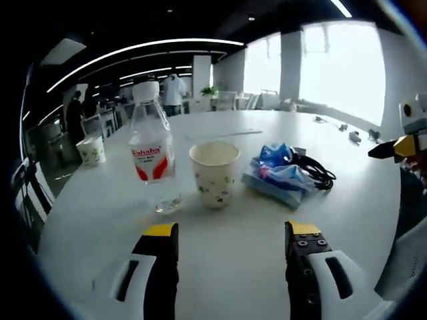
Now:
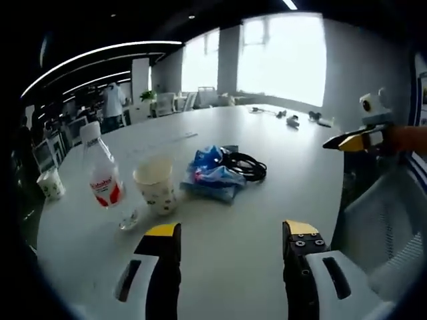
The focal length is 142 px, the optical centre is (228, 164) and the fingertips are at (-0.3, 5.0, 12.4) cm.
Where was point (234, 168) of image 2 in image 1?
[303, 171]
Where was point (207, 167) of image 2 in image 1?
[273, 165]
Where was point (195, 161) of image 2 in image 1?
[261, 156]
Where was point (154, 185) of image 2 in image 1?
[215, 167]
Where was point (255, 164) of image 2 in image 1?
[323, 172]
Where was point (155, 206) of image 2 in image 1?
[206, 195]
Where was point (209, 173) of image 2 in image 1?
[277, 170]
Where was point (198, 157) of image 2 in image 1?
[264, 152]
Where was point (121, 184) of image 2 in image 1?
[172, 159]
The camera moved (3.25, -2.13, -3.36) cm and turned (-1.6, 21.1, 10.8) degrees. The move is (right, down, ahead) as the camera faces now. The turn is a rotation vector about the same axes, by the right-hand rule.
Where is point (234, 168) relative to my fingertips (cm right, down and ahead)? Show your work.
Match in image 1: (303, 171)
Lens distortion: too large to triangulate
Depth ≈ 31.3 cm
Right of the camera = (x - centre x) * depth / focal length = (234 - 228) * 31.3 / 142 = 1.3 cm
Down from the camera = (y - centre y) * depth / focal length = (168 - 164) * 31.3 / 142 = 0.9 cm
Offset = (right, down, depth) - fingertips = (1.3, 0.9, 31.3) - (-0.3, 5.0, 12.4) = (1.6, -4.1, 18.9) cm
Between the fingers? no
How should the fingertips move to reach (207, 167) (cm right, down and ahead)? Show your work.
Match in image 1: (273, 165)
Lens distortion: too large to triangulate
Depth ≈ 31.1 cm
Right of the camera = (x - centre x) * depth / focal length = (207 - 228) * 31.1 / 142 = -4.6 cm
Down from the camera = (y - centre y) * depth / focal length = (167 - 164) * 31.1 / 142 = 0.7 cm
Offset = (right, down, depth) - fingertips = (-4.6, 0.7, 31.1) - (-0.3, 5.0, 12.4) = (-4.3, -4.3, 18.7) cm
Between the fingers? no
